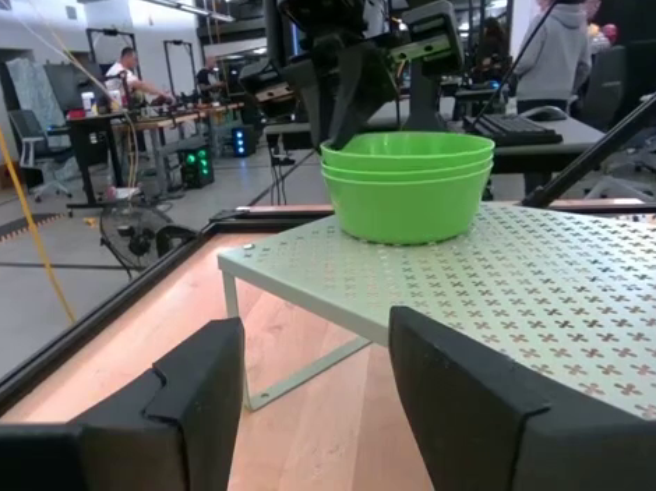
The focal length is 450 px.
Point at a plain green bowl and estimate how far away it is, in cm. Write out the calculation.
Position in the image: (392, 212)
Endpoints: (335, 210), (477, 204)
Size in pixels = √((477 − 335)² + (210 − 204)²) = 142 px
Actual size ≈ 9.3 cm
Depth = focal length × actual size / size in pixels = 450 × 9.3 / 142 = 29.5 cm
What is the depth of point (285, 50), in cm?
103.6
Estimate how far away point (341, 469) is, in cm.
29.4
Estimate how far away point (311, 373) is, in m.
0.395
